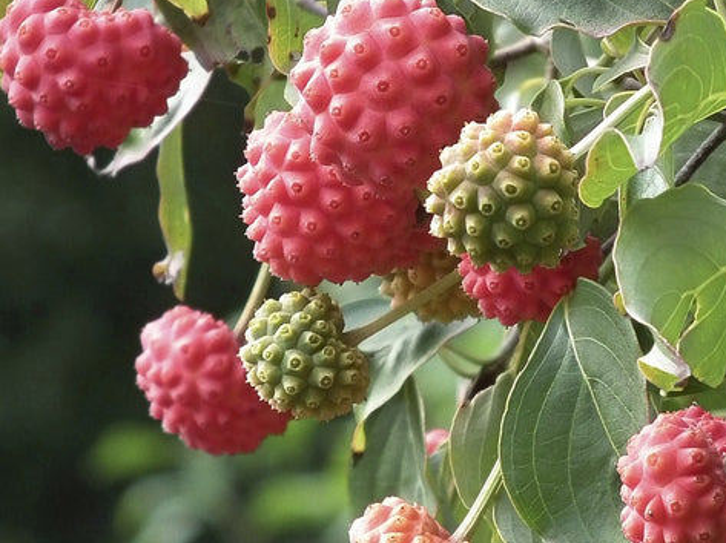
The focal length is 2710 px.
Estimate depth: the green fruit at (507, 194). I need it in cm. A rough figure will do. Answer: 29 centimeters
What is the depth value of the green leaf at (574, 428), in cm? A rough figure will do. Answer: 32 centimeters
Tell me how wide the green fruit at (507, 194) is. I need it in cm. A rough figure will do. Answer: 2 centimeters
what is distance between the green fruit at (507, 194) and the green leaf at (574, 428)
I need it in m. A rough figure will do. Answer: 0.03 meters
